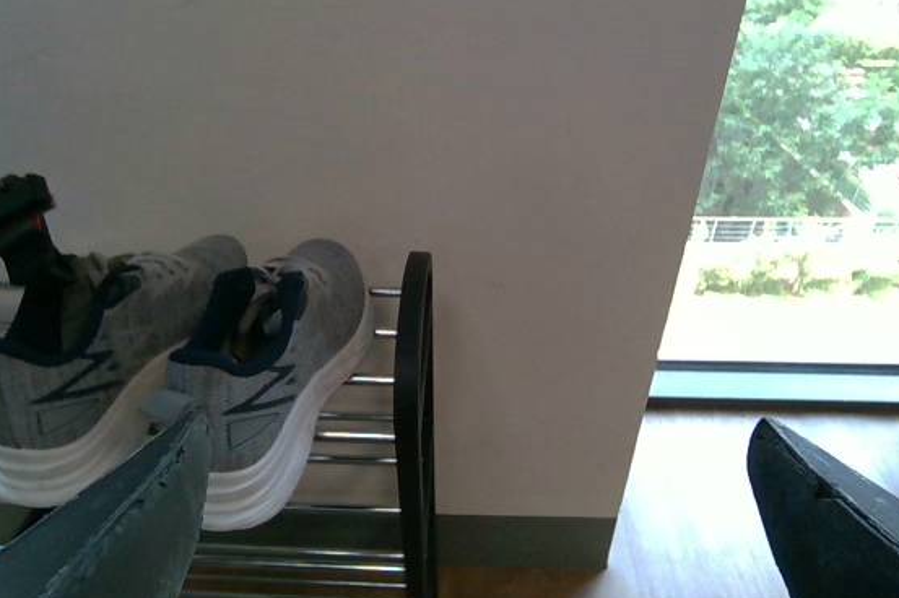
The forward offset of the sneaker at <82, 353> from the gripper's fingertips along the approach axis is 22.8 cm.
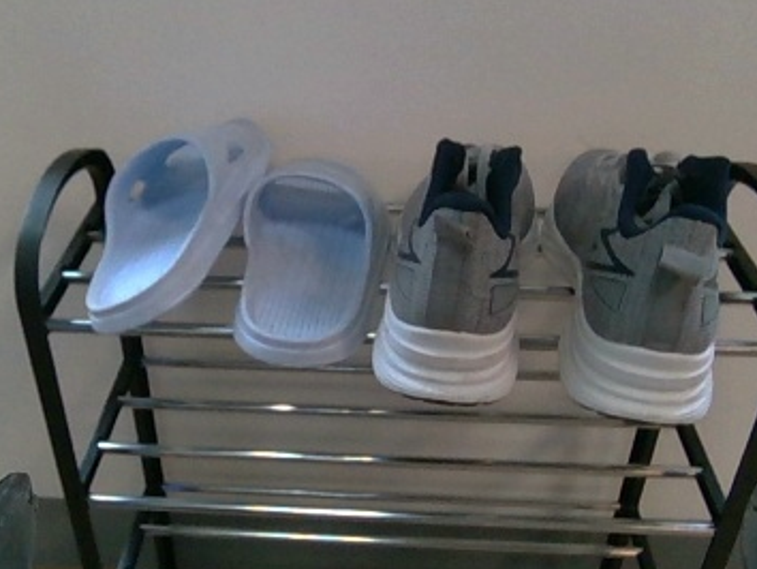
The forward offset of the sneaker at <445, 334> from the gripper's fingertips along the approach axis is 32.5 cm.
